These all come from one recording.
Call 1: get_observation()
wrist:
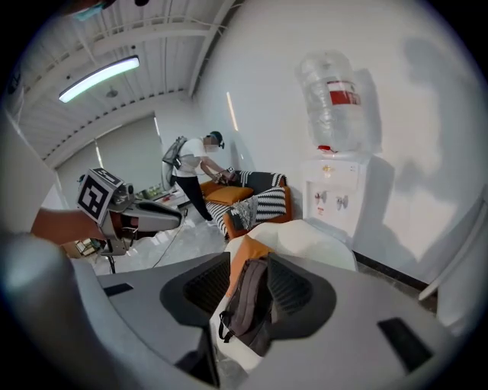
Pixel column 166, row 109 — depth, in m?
It's roughly 1.93 m from the lens.

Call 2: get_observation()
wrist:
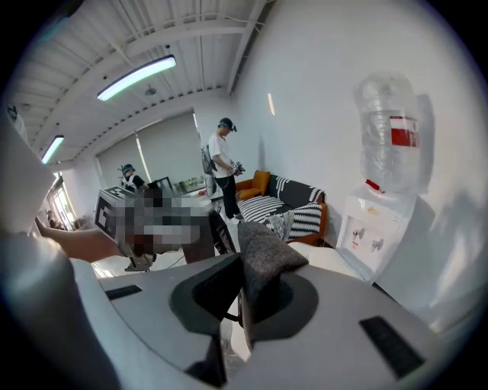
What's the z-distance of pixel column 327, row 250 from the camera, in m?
Pixel column 327, row 250 sits about 0.52 m away.

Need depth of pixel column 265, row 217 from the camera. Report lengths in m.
1.17 m.

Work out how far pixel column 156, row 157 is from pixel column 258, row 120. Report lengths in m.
That's roughly 2.62 m.

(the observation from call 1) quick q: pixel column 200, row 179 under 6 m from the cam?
yes

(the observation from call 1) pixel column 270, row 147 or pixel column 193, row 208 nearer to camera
Pixel column 270, row 147 is in front.

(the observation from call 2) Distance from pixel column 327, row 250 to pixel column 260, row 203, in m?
I'd say 1.03 m.

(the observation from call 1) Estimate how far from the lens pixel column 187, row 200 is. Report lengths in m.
Looks like 2.73 m.

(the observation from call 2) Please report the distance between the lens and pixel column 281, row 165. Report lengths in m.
The depth is 1.43 m.

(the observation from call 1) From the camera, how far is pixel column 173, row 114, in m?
2.03 m, roughly.

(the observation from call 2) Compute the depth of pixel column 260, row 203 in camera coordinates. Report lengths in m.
Roughly 1.50 m from the viewpoint.

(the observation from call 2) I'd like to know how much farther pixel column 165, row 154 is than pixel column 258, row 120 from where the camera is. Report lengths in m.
Around 0.83 m, I think.

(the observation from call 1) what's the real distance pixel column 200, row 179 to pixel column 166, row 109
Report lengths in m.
1.88 m

